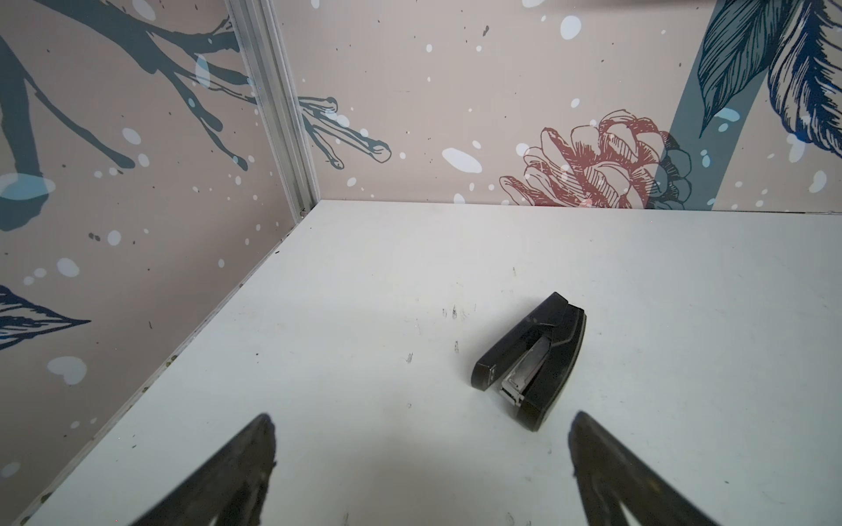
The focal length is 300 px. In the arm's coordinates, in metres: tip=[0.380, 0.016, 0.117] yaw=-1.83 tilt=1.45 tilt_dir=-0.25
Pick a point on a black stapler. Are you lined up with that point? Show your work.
Black stapler: at (533, 360)
Spot straight below the gripper: below the image
Gap right in the image ≈ 0.080 m
Gap up in the image ≈ 0.085 m
Image right, in the arm's axes = (cos(yaw), sin(yaw)) = (cos(-1.83), sin(-1.83)) = (-0.256, -0.967)
Image up, in the arm's axes = (-sin(yaw), cos(yaw)) = (0.967, -0.256)
Move = gap right × image right + gap up × image up = 0.080 × (-0.256, -0.967) + 0.085 × (0.967, -0.256) = (0.062, -0.099) m
New position = tip + move = (0.380, 0.016) + (0.062, -0.099) = (0.442, -0.083) m
Distance to move = √(0.062² + (-0.099)²) = 0.117 m
Lined up (within 0.02 m)? 0.117 ≥ 0.02, so no
